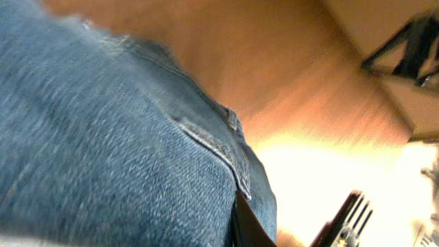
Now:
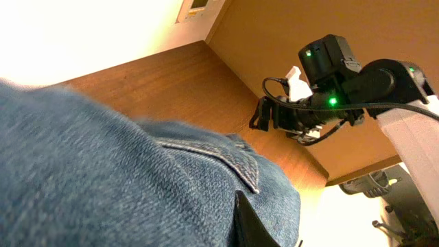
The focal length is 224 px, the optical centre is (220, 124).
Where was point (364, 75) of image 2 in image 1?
moved
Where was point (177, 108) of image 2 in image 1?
[229, 30]
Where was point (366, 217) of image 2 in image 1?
[416, 164]
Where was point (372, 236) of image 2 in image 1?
[417, 183]
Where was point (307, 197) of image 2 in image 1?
[384, 155]
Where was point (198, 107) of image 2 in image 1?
[257, 28]
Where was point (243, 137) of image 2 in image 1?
[313, 74]
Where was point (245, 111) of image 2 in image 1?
[319, 37]
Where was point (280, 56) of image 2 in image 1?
out of view
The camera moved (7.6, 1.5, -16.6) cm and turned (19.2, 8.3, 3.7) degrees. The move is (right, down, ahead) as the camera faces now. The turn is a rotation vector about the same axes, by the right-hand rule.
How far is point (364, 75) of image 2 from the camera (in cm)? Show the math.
Match in image 1: it moved, so can't triangulate
Estimated depth: about 28.6 cm
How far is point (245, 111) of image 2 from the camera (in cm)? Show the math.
Match in image 1: (319, 37)
Lens distortion: small
Corrected for the turn = (319, 37) rotated by (-19.2, -8.3, -3.7) degrees = (274, 114)
Parallax in x = 274 - 245 = 29 px
Pixels from centre = 274 - 220 = 54 px
Depth = (focal length * move right - pixels from centre * move ahead) / parallax = (224 * 7.6 - 54 * (-16.6)) / 29 = (1702.4 - (-896.4)) / 29 = 2598.8 / 29 = 89.6 cm
